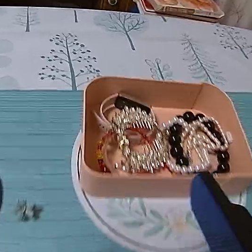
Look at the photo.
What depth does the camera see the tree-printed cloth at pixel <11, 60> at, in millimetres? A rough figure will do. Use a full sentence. The estimated depth of the tree-printed cloth at pixel <11, 60> from the camera is 373 millimeters.
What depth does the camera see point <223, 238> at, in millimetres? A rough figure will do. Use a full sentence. The estimated depth of point <223, 238> from the camera is 88 millimeters.
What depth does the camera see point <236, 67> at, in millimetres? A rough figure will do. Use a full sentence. The estimated depth of point <236, 67> from the camera is 468 millimeters.
